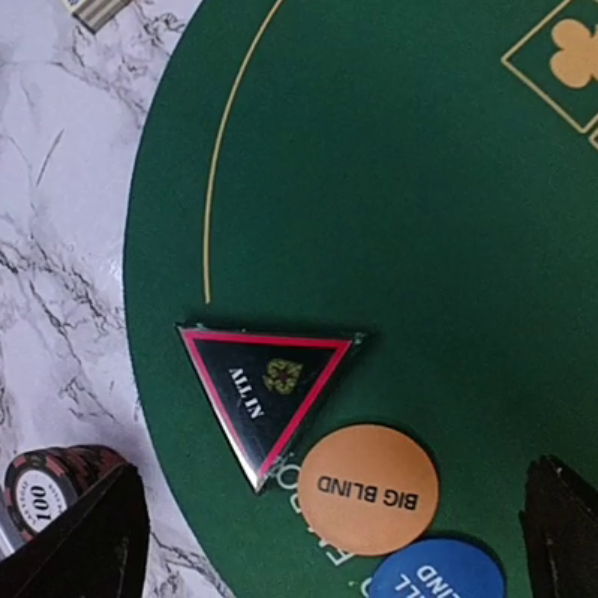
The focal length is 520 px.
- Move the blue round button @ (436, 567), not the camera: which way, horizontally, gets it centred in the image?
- Left.
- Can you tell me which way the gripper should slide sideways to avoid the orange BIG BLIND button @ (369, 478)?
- Left.
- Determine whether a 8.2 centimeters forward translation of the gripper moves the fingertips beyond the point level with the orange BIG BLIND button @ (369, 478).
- Yes.
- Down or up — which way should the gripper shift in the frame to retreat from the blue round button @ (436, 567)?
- Up.
